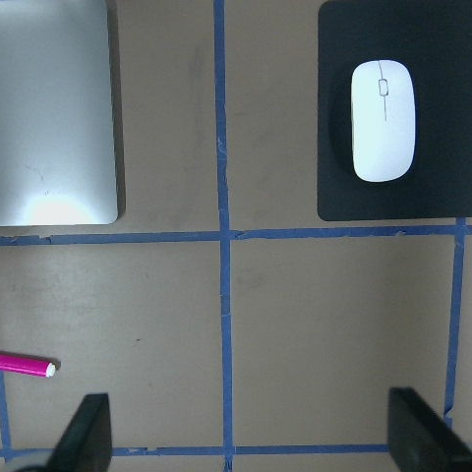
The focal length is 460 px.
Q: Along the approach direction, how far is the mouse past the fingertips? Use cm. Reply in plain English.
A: I'd say 28.0 centimeters.
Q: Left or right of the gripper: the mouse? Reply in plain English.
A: The answer is right.
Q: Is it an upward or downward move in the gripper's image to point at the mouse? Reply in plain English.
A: Up, toward the mouse.
